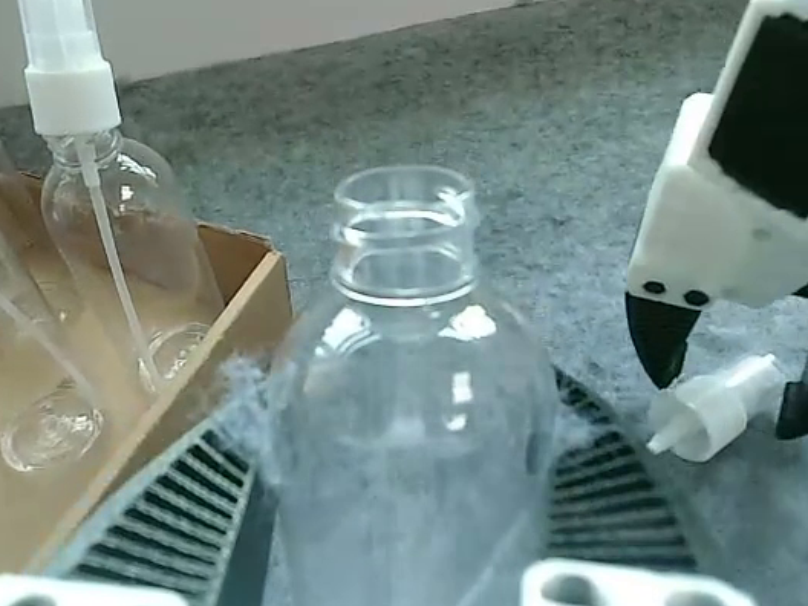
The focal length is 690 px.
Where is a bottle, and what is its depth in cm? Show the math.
Pixel: (117, 218)
Opposite edges: (41, 199), (152, 151)
Size in pixels = √((152 - 41)² + (199 - 151)²) = 121 px
Real size ≈ 3.5 cm
Depth = focal length × real size / size in pixels = 690 × 3.5 / 121 = 20.0 cm
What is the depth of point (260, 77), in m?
0.410
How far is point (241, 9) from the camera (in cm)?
40.8
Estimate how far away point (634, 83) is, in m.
0.365
